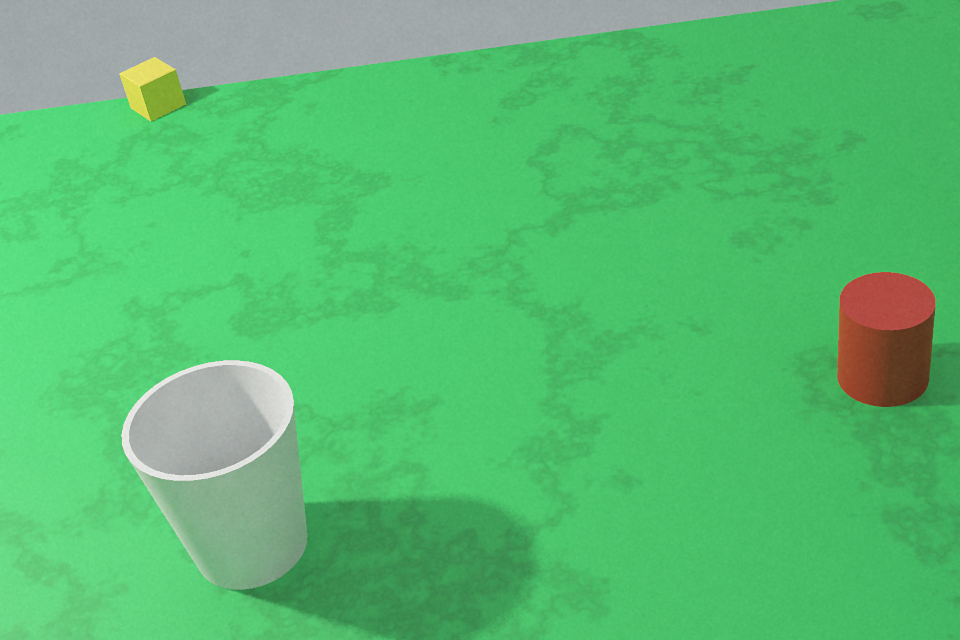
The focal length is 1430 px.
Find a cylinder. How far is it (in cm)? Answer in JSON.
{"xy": [885, 338], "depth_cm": 63.8}
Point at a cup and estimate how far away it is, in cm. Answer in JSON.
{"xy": [234, 503], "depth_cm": 58.5}
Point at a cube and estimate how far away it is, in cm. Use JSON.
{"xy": [153, 89], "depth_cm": 95.5}
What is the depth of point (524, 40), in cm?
272.8
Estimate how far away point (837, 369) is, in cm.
67.9
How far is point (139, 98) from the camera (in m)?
0.96
